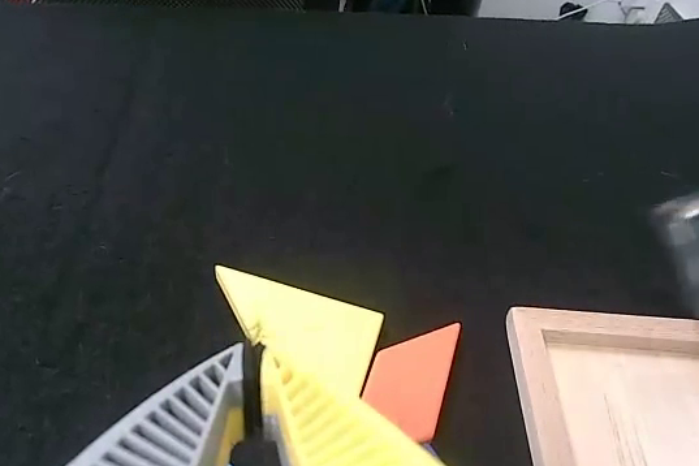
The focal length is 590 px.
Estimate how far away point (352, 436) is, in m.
0.101
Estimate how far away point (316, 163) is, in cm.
28.5
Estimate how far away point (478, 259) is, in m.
0.247
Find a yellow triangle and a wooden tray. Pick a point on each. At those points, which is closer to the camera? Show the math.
Yellow triangle: at (310, 323), depth ≈ 22.0 cm
Wooden tray: at (531, 397), depth ≈ 19.9 cm
Compare the depths: 19.9 < 22.0
Closer to the camera: wooden tray
